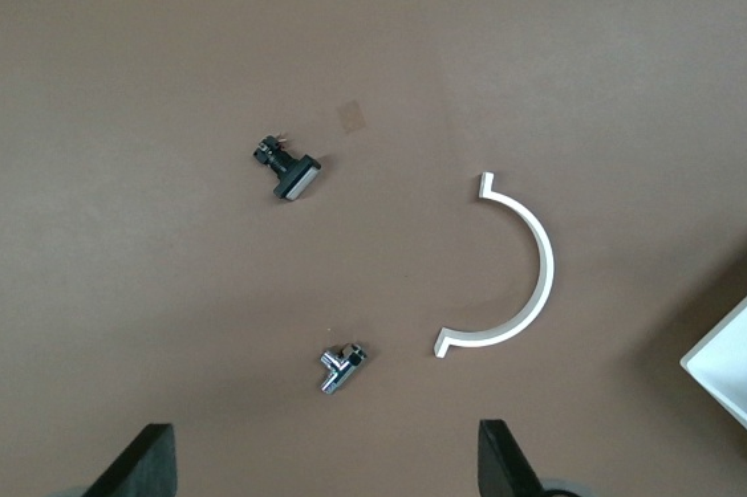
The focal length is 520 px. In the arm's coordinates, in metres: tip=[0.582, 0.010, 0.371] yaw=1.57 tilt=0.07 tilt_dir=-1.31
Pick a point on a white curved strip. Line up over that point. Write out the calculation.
White curved strip: pixel (447, 338)
Going straight down, the gripper lands at: (377, 260)
Gap right in the picture ≈ 0.071 m
Gap up in the picture ≈ -0.080 m
Picture right, in the arm's axes = (cos(yaw), sin(yaw)) = (cos(1.57), sin(1.57)) = (0.001, 1.000)
Picture up, in the arm's axes = (-sin(yaw), cos(yaw)) = (-1.000, 0.001)
Move = gap right · picture right + gap up · picture up = 0.071 · (0.001, 1.000) + (-0.080) · (-1.000, 0.001) = (0.080, 0.071) m
New position = tip + move = (0.582, 0.010) + (0.080, 0.071) = (0.662, 0.081) m
Distance to move = √(0.080² + 0.071²) = 0.107 m
Already lined up (within 0.02 m)? 0.107 ≥ 0.02, so no
